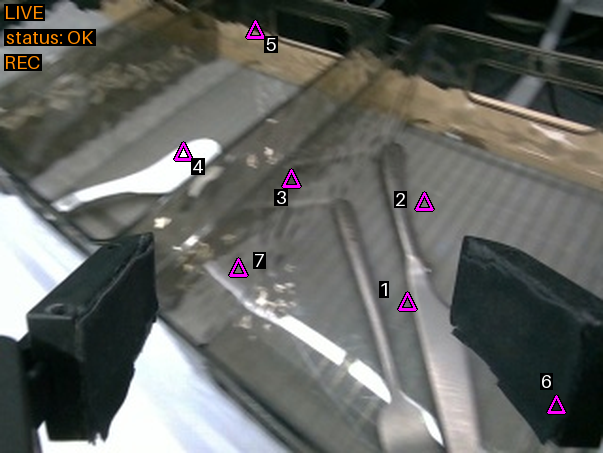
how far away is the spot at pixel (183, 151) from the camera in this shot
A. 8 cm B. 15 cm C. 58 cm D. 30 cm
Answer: D
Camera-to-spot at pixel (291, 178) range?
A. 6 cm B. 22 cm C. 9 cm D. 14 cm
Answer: B
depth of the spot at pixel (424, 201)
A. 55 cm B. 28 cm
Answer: B
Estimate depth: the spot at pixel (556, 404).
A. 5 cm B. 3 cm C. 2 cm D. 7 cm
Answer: D
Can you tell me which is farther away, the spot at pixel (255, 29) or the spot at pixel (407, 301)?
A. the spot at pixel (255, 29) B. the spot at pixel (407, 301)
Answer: A
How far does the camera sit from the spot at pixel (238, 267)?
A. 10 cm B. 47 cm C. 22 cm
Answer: C
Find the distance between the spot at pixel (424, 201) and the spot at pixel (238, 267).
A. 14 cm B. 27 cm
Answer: A
